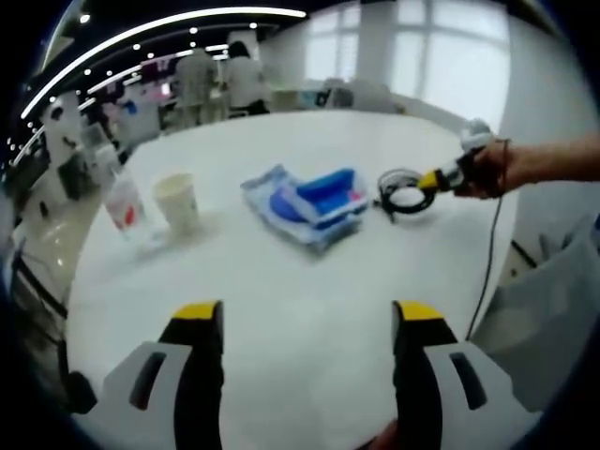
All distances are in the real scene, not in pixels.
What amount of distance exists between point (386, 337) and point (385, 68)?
313.3cm

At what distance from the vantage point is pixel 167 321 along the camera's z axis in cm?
17.2

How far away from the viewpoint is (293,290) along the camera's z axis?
22.5 cm

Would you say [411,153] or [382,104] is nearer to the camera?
[411,153]

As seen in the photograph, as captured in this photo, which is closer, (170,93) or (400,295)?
(400,295)

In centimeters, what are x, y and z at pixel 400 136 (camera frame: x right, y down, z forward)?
(45.4, -41.1, 82.7)

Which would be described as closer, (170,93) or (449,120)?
(449,120)

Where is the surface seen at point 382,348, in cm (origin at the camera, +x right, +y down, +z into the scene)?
(8.0, 13.5, 17.0)

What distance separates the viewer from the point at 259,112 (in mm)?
2137

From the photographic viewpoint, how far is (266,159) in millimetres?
496

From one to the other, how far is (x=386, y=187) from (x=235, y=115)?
235.8 cm

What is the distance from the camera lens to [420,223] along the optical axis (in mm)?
332

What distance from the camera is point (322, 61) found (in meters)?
2.981

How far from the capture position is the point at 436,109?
1.698 meters

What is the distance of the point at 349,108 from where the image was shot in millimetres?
2174

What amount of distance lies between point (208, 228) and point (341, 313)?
236 millimetres

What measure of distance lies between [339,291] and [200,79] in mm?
2672

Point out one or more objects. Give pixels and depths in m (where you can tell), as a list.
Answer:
- coiled black cable (403,192)
- pale paper cup (178,201): 0.239 m
- white table (281,309): 0.204 m
